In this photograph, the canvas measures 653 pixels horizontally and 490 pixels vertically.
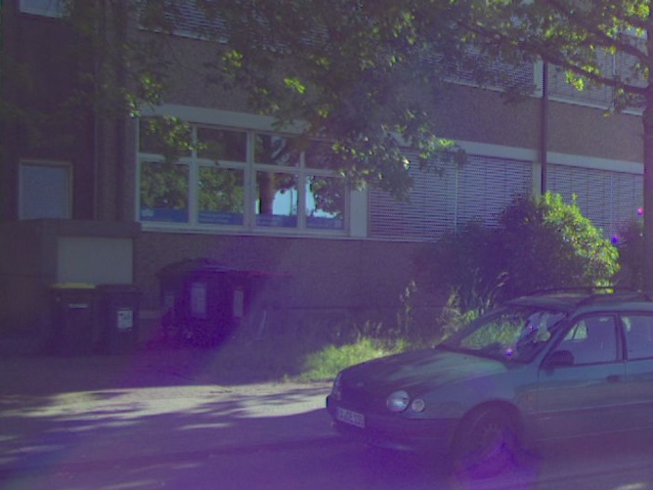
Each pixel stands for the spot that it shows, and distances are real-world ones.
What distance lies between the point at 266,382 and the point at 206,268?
5.49m

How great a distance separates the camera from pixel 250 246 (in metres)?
21.2

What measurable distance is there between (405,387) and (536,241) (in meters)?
10.3

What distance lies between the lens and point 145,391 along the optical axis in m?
11.3

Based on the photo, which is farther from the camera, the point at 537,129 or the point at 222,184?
the point at 222,184

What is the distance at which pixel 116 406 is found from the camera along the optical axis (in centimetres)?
1031

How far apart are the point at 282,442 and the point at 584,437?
2.68 meters

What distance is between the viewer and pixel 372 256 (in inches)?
887

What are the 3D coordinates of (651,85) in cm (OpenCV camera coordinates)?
(554, -267, 1604)

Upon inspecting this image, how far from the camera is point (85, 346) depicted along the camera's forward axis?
15.6 metres

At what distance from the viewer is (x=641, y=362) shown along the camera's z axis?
8.33m

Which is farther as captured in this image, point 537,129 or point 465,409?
point 537,129

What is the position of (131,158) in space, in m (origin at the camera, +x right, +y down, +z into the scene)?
(-3.59, -1.57, 20.13)

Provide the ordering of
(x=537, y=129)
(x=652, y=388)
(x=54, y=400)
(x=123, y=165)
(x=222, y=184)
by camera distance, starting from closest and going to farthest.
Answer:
1. (x=652, y=388)
2. (x=54, y=400)
3. (x=123, y=165)
4. (x=537, y=129)
5. (x=222, y=184)

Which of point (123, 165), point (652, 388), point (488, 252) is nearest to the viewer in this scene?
point (652, 388)

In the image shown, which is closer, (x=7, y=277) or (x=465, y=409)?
(x=465, y=409)

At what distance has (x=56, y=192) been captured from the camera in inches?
799

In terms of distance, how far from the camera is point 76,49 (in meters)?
13.5

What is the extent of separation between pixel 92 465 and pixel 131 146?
12.7 meters

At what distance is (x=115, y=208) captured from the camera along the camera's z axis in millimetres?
20021

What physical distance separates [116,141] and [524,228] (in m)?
7.99

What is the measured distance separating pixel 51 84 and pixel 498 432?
47.6ft

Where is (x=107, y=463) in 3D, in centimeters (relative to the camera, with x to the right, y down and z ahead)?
(-166, 165, 813)
